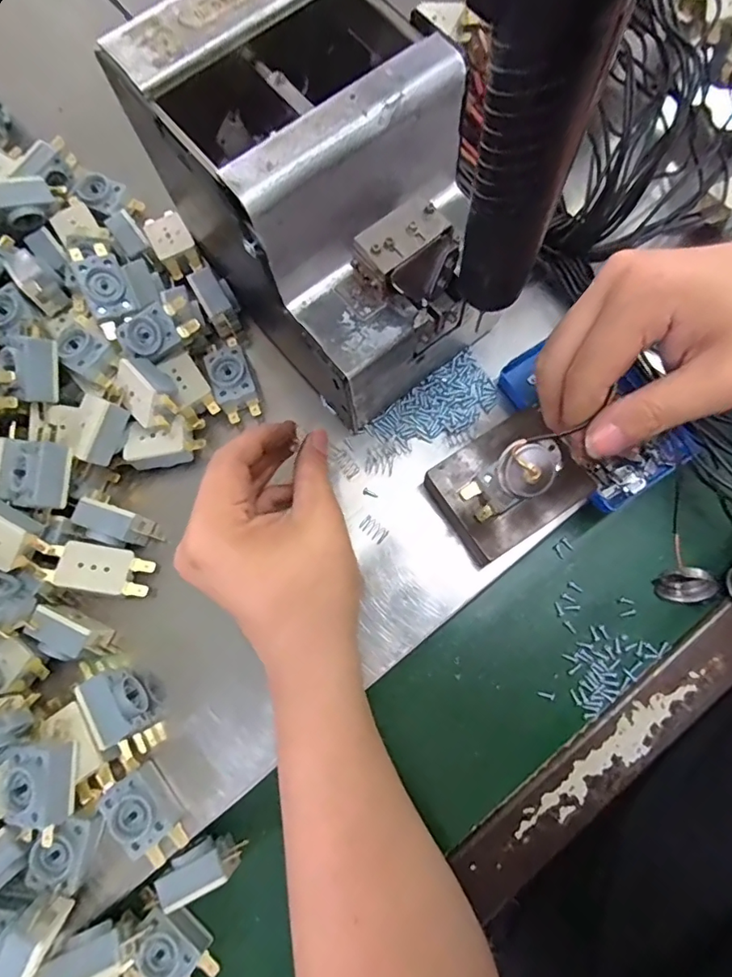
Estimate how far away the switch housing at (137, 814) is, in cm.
26.9
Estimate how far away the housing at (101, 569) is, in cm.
30.0
